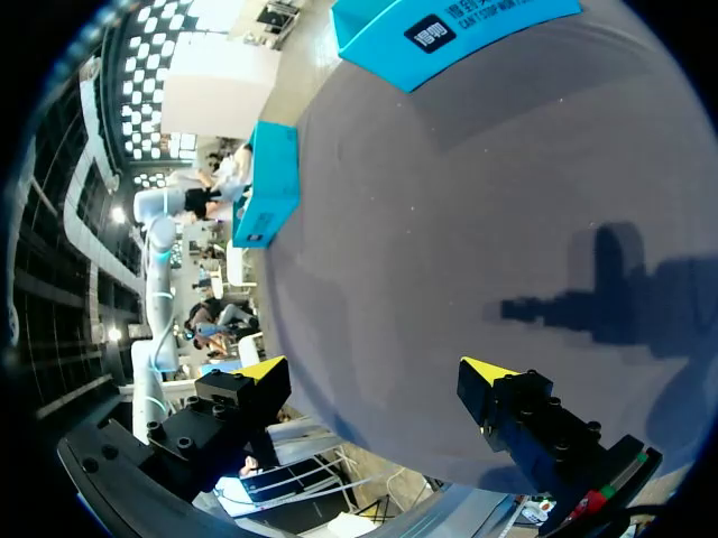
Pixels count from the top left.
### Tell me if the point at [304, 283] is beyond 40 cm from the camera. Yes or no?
Yes.

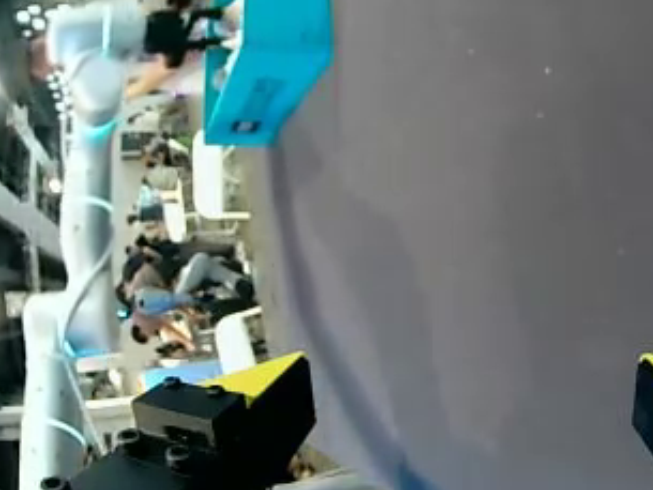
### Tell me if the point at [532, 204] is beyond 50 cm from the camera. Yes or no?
No.

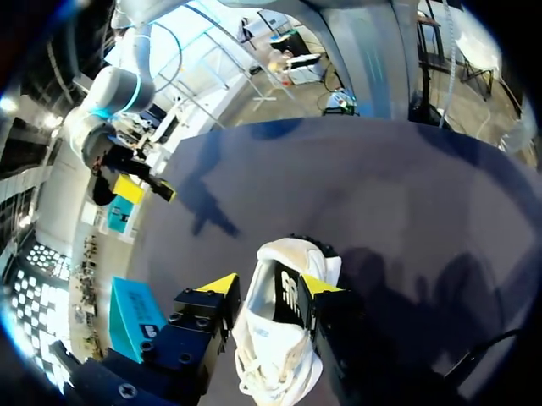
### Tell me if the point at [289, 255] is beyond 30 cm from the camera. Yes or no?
No.

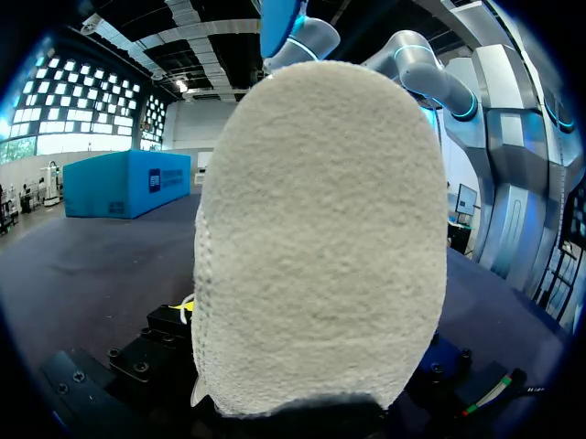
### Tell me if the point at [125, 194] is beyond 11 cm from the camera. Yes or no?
Yes.

